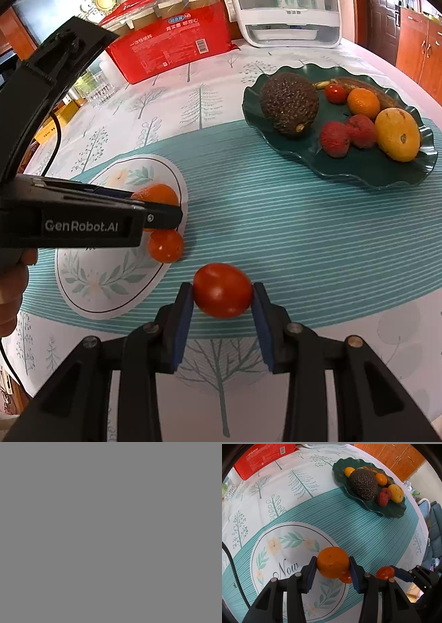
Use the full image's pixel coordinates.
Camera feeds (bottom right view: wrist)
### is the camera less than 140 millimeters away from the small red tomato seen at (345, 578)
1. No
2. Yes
2

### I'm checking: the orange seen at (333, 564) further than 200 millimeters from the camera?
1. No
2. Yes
1

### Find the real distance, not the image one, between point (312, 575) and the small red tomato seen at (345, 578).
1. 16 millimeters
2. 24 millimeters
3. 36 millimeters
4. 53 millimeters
4

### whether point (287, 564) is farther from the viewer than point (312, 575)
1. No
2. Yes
2

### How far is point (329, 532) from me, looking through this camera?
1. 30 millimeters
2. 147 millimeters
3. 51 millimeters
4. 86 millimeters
2

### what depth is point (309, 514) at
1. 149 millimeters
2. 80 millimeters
1

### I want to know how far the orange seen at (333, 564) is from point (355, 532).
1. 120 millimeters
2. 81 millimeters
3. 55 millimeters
2

